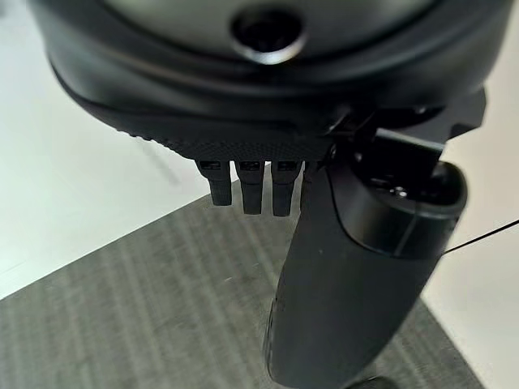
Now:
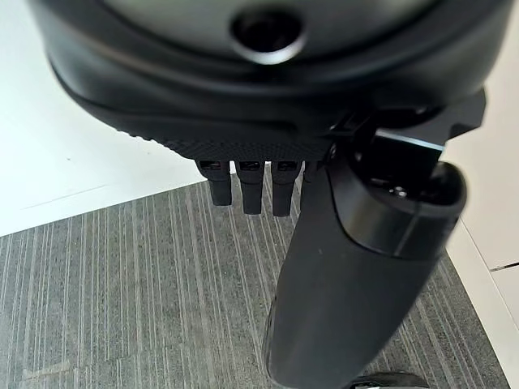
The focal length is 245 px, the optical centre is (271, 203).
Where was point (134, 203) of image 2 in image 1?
[66, 267]
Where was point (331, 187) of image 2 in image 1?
on the gripper
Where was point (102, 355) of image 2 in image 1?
out of view
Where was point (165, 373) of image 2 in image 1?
out of view
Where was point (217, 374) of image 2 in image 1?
out of view
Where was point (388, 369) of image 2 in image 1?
[362, 376]
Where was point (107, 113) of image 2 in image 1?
on the gripper
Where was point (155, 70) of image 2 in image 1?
on the gripper
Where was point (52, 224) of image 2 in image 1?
out of view
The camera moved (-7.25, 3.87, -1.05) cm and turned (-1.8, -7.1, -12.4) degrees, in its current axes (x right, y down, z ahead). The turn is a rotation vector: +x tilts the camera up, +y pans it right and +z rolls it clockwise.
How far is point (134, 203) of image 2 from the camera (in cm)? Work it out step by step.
Match in image 1: (66, 267)
Lens distortion: small
Corrected for the turn = (66, 267) rotated by (1.8, 7.1, 12.4) degrees = (107, 216)
Shift in x = 107 - 134 = -27 px
Pixels from centre = 107 - 271 = -164 px
Depth = (focal length × move right - pixels from centre × move ahead) / shift = (245 × (-7.25) - (-164) × (-1.05)) / (-27) = (-1776.25 - 172.2) / (-27) = -1948.45 / (-27) = 72.2 cm
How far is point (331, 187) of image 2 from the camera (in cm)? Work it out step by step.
Match in image 1: it moves with the camera, so can't triangulate
Estimated depth ≈ 6.9 cm
